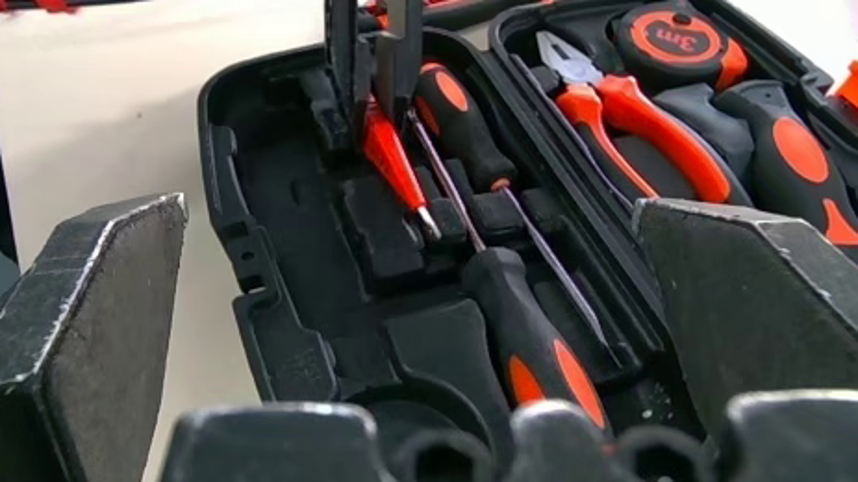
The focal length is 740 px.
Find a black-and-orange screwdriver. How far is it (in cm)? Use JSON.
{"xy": [540, 367], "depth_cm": 23.3}
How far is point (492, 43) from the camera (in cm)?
35.2
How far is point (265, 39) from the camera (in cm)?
39.3
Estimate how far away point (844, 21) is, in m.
0.431
